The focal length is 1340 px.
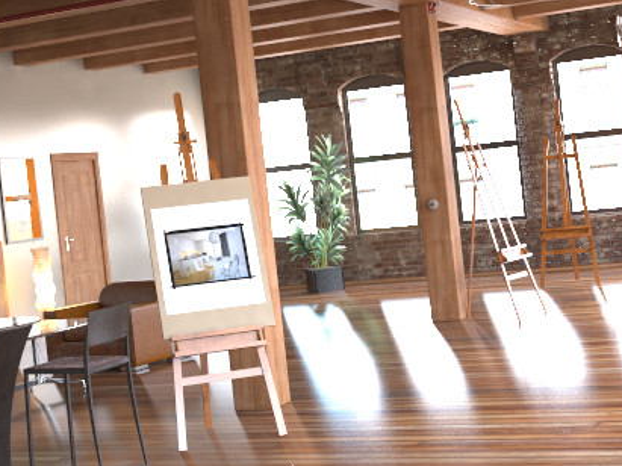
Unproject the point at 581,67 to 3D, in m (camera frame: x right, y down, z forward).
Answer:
(3.49, -2.14, 17.40)

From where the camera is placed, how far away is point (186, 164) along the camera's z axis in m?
8.32

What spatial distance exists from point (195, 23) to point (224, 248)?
67.8 inches

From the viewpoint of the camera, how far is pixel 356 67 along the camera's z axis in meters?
18.3

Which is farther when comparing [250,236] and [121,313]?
[250,236]

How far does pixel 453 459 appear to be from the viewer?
696 cm

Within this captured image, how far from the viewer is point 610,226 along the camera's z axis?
56.6 feet

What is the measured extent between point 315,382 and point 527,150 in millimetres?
8320

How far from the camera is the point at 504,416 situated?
7.96 meters

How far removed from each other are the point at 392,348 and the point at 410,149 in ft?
23.7

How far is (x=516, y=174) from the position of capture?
17810mm

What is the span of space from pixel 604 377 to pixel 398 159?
9666 mm

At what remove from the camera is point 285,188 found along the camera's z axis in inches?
706

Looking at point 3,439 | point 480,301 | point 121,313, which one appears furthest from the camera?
point 480,301

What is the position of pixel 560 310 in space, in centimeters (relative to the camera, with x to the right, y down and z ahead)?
(238, 74, 1300)

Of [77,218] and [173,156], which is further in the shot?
[173,156]

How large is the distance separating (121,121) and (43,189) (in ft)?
6.76

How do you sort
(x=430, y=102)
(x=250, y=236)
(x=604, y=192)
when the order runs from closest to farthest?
(x=250, y=236)
(x=430, y=102)
(x=604, y=192)

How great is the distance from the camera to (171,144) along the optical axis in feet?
59.2

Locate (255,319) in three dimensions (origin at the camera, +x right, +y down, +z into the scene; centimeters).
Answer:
(-34, 53, 816)

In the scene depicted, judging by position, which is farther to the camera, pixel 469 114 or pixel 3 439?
pixel 469 114

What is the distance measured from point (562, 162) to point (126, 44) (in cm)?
520

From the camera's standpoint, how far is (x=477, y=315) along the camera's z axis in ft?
43.7
